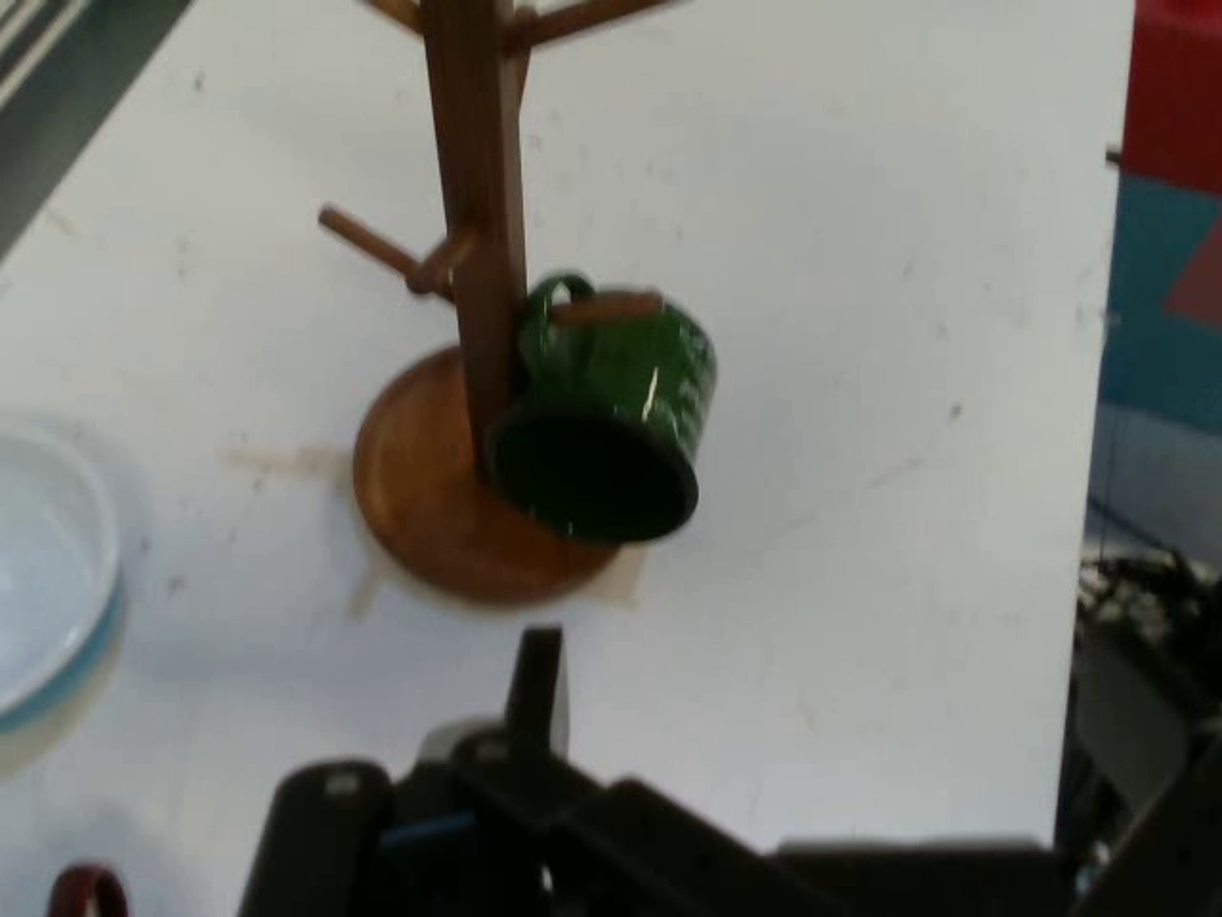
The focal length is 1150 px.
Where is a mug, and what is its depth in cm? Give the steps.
Position in the image: (592, 453)
Edges: (527, 392), (700, 439)
Span in the image = √((700 - 527)² + (439 - 392)²) = 179 px
True span ≈ 7.3 cm
Depth = focal length × true span / span in the image = 1150 × 7.3 / 179 = 46.9 cm
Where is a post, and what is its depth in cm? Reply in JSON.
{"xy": [472, 77], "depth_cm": 34.7}
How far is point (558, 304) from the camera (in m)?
0.448
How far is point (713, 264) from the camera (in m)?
0.656
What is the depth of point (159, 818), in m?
0.495
